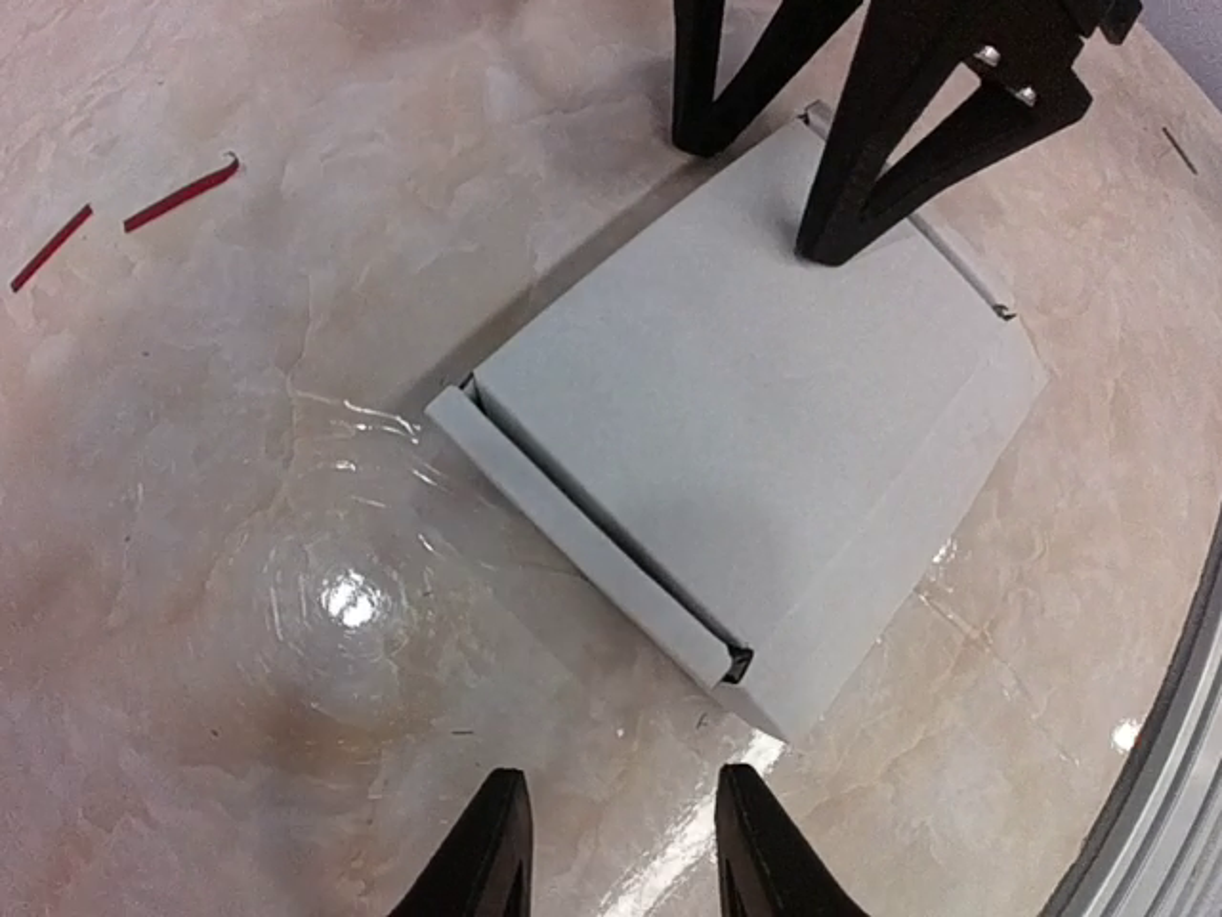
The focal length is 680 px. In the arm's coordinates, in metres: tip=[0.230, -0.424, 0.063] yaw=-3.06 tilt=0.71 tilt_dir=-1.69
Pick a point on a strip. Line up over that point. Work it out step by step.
Strip: at (226, 172)
Where the gripper would land: (580, 738)
Gap right in the picture ≈ -0.104 m
Gap up in the picture ≈ 0.148 m
Picture right, in the arm's axes = (cos(yaw), sin(yaw)) = (cos(-3.06), sin(-3.06)) = (-0.997, -0.082)
Picture up, in the arm's axes = (-sin(yaw), cos(yaw)) = (0.082, -0.997)
Move = gap right × picture right + gap up × picture up = -0.104 × (-0.997, -0.082) + 0.148 × (0.082, -0.997) = (0.116, -0.139) m
Goal = tip + move = (0.230, -0.424) + (0.116, -0.139) = (0.346, -0.563) m
Length of the move = √(0.116² + (-0.139)²) = 0.181 m
Already lined up (within 0.02 m)? 0.181 ≥ 0.02, so no
